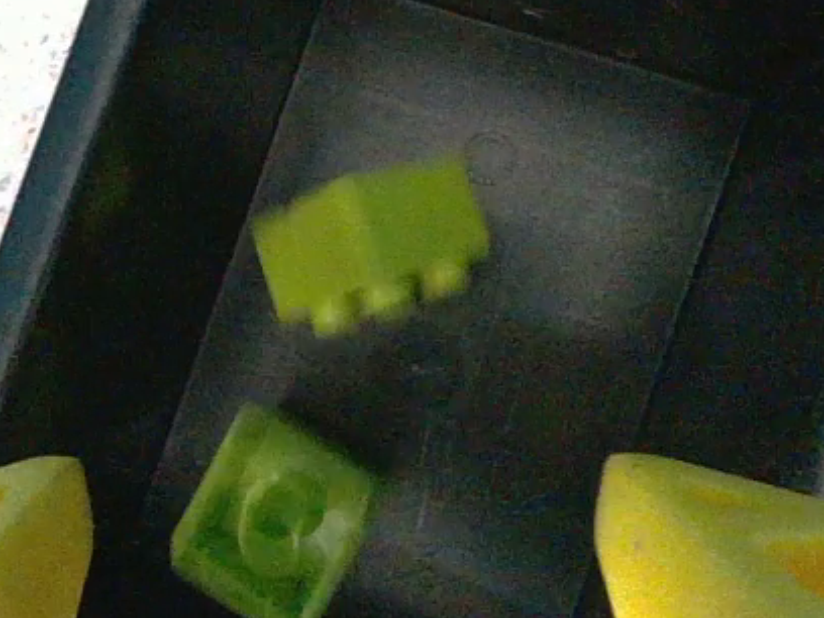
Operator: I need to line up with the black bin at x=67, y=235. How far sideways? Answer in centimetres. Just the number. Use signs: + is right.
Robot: -4.0
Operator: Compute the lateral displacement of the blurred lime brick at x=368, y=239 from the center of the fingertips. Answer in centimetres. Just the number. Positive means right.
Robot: 0.5
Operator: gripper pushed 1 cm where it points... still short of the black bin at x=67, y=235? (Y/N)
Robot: Y
